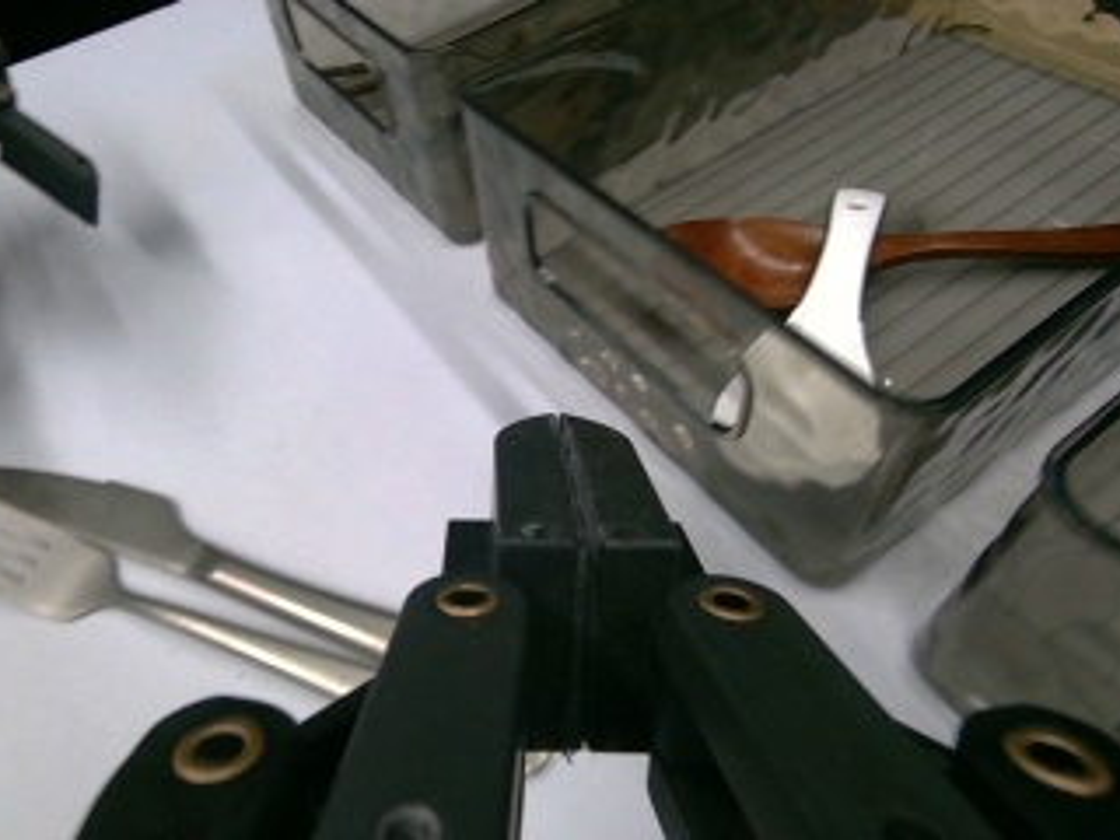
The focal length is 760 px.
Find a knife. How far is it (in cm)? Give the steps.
Pixel: (117, 516)
Endpoints: (153, 564), (175, 509)
Span in pixels = √((175 − 153)² + (564 − 509)²) = 59 px
Real span ≈ 1.7 cm
Distance from the camera = focal length × real span ÷ span in pixels = 760 × 1.7 ÷ 59 = 21.9 cm
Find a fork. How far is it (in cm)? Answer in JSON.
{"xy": [54, 572], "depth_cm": 22.2}
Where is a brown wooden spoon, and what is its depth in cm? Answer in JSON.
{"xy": [761, 253], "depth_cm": 23.2}
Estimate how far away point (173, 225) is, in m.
0.323
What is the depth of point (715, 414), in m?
0.188
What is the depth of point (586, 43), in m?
0.248
